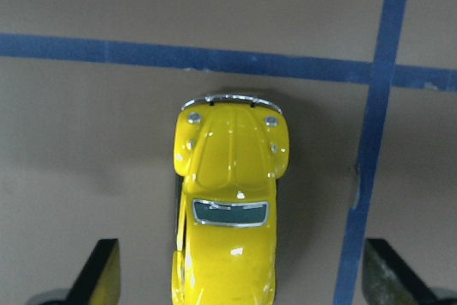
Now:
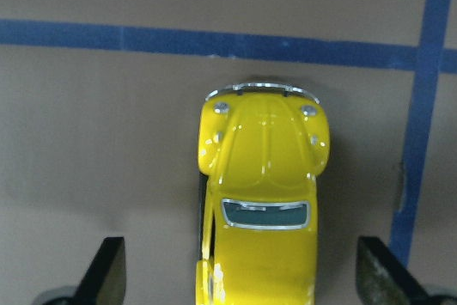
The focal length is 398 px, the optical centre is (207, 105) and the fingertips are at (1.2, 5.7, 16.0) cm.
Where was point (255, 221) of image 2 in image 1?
[221, 219]
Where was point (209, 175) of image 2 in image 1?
[183, 176]
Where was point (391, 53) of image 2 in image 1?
[348, 68]
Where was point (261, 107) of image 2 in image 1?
[229, 118]
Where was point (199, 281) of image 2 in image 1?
[174, 268]
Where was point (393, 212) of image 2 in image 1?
[349, 209]
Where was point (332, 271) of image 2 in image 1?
[292, 260]
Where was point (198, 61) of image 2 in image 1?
[176, 73]
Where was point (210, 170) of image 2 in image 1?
[184, 172]
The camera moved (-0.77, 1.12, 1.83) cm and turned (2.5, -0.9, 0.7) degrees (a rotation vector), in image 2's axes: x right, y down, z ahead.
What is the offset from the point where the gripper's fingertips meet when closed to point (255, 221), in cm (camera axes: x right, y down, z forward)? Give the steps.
Match in image 1: (221, 219)
Lens distortion: small
With the camera's turn undone = (221, 219) rotated by (-2.5, 0.9, -0.7) degrees = (229, 238)
Disparity in x = 229 - 255 = -26 px
Pixels from centre = 229 - 207 = 22 px
Depth = (focal length * move right - pixels from centre * move ahead) / disparity = (398 * (-0.77) - 22 * 1.83) / (-26) = (-306.46 - 40.26) / (-26) = -346.72 / (-26) = 13.3 cm
Right of the camera = (x - centre x) * depth / focal length = (255 - 207) * 13.3 / 398 = 1.6 cm
Down from the camera = (y - centre y) * depth / focal length = (221 - 105) * 13.3 / 398 = 3.9 cm
From the fingertips = (right, down, depth) - fingertips = (1.6, 3.9, 13.3) - (1.2, 5.7, 16.0) = (0.4, -1.8, -2.7) cm
Between the fingers? no
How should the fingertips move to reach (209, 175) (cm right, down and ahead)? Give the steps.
Match in image 1: (183, 176)
Lens distortion: small
With the camera's turn undone = (183, 176) rotated by (-2.5, 0.9, -0.7) degrees = (190, 194)
Disparity in x = 190 - 209 = -19 px
Pixels from centre = 190 - 207 = -17 px
Depth = (focal length * move right - pixels from centre * move ahead) / disparity = (398 * (-0.77) - (-17) * 1.83) / (-19) = (-306.46 - (-31.11)) / (-19) = -275.35 / (-19) = 14.5 cm
Right of the camera = (x - centre x) * depth / focal length = (209 - 207) * 14.5 / 398 = 0.1 cm
Down from the camera = (y - centre y) * depth / focal length = (175 - 105) * 14.5 / 398 = 2.6 cm
From the fingertips = (right, down, depth) - fingertips = (0.1, 2.6, 14.5) - (1.2, 5.7, 16.0) = (-1.1, -3.1, -1.5) cm
Between the fingers? no
